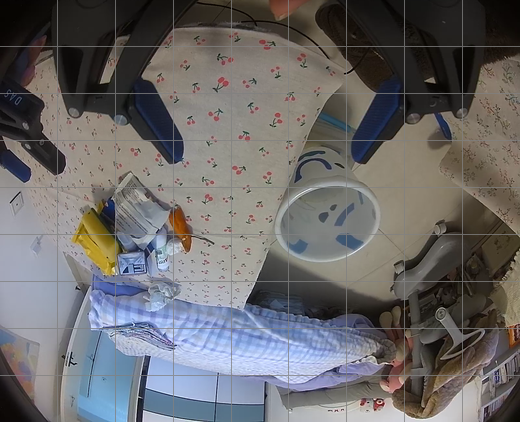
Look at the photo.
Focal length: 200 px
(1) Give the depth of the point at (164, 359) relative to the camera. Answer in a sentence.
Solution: The range from the camera to the point at (164, 359) is 121.2 cm.
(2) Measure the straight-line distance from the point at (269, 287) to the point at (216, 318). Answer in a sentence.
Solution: As the crow flies, the point at (269, 287) to the point at (216, 318) is 51.0 cm.
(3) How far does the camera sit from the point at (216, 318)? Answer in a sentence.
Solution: The point at (216, 318) lies at roughly 56.4 cm from the camera.
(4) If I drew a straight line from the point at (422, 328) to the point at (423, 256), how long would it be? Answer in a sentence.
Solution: The actual distance between the point at (422, 328) and the point at (423, 256) is close to 42.8 cm.
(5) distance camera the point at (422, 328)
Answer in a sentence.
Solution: The point at (422, 328) is at a depth of 74.4 cm.
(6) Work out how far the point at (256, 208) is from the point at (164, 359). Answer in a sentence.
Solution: The segment joining the point at (256, 208) and the point at (164, 359) has a length of 174.9 cm.
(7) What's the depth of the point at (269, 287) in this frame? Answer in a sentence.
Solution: The distance from the camera to the point at (269, 287) is 104.0 cm.
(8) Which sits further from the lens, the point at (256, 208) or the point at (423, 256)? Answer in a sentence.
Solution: Of the point at (423, 256) and the point at (256, 208), the one with the larger depth is the point at (423, 256).
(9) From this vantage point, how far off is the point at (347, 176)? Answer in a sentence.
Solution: The camera's distance to the point at (347, 176) comes out to 30.4 cm.
